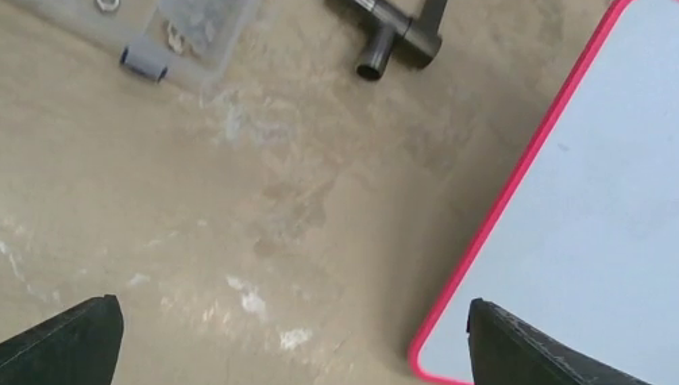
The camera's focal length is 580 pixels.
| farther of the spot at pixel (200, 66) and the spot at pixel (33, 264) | the spot at pixel (200, 66) |
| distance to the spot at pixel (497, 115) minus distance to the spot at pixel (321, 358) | 98 millimetres |
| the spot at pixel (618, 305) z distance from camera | 410 millimetres |
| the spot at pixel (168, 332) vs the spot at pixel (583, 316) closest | the spot at pixel (168, 332) |
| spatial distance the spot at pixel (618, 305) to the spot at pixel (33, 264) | 382 millimetres |
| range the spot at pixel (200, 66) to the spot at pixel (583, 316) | 309 millimetres |
